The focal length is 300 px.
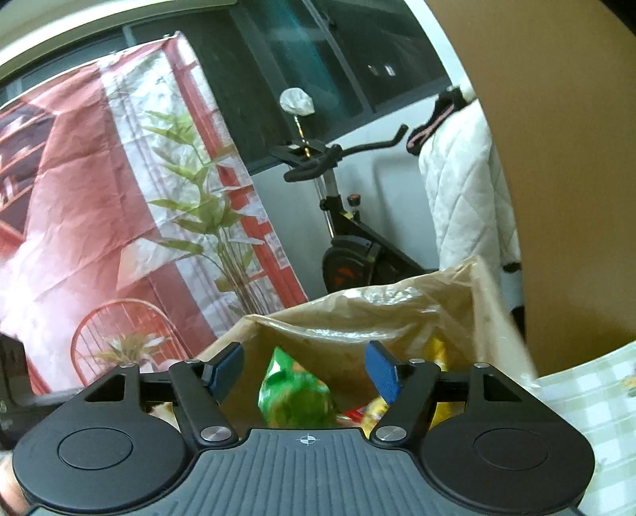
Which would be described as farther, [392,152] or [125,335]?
[392,152]

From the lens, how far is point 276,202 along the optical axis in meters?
1.474

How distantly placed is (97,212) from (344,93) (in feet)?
4.079

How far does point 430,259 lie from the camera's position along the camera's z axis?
48.62 inches

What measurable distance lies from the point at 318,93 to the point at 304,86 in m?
0.115

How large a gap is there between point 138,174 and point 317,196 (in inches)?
37.51

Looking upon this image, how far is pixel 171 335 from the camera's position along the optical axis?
0.915m

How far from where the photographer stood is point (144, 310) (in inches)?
33.98

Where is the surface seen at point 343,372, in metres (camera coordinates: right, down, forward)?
(0.041, 0.107, 0.325)

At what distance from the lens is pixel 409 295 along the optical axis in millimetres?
269

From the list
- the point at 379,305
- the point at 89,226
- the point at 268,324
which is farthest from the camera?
the point at 89,226

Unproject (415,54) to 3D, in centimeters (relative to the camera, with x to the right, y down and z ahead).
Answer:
(42.7, -89.2, 87.6)

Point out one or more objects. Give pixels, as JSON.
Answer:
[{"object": "green packet", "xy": [293, 397]}, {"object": "yellow packet", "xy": [437, 353]}]

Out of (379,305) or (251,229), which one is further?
(251,229)

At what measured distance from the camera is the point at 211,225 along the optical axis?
3.190 feet

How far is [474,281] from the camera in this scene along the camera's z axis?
232 mm

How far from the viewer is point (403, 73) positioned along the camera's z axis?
973 millimetres

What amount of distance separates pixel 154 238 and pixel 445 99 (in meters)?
0.954
